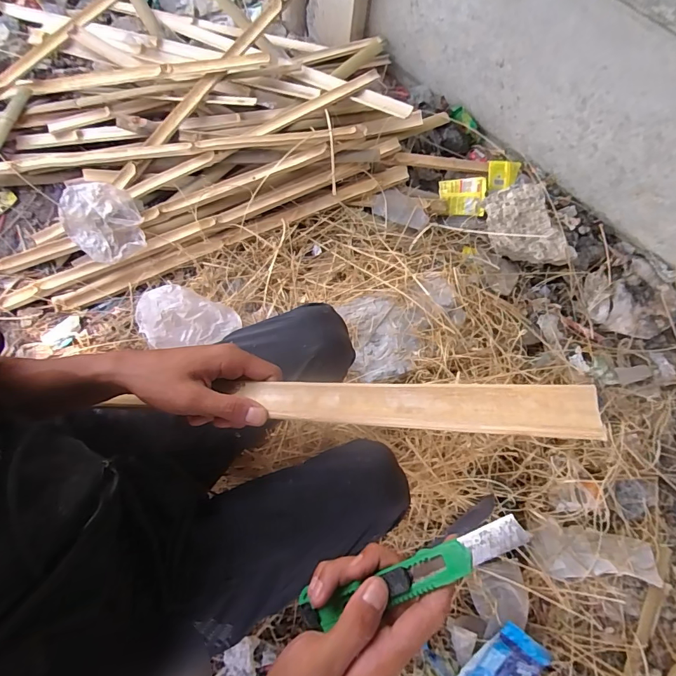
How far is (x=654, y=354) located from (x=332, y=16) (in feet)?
4.047

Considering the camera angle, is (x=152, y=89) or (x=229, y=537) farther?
(x=152, y=89)

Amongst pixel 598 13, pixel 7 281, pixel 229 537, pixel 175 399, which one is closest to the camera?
pixel 175 399

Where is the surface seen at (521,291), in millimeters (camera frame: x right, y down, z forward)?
(462, -116, 1020)

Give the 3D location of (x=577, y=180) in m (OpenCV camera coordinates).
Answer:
(0.614, -0.405, 1.044)

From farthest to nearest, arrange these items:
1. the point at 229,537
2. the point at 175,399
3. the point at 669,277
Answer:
1. the point at 669,277
2. the point at 229,537
3. the point at 175,399

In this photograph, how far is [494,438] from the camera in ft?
2.579

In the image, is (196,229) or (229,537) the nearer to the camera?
(229,537)

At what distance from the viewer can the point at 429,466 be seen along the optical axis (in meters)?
0.768

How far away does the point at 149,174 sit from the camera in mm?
956

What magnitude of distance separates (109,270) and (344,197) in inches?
22.83

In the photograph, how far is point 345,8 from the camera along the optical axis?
1096 mm

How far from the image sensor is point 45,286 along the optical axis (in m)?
0.892

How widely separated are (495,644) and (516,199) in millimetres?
944

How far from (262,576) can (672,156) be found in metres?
1.115

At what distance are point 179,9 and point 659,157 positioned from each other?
51.94 inches

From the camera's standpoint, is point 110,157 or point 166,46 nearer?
point 110,157

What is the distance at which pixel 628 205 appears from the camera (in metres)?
0.994

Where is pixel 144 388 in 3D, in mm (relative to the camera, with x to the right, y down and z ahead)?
(-168, 44, 353)

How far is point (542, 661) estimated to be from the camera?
737mm

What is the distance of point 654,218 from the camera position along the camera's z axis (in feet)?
3.193

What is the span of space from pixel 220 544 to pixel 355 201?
2.717 feet

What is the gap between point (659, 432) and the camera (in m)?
0.930
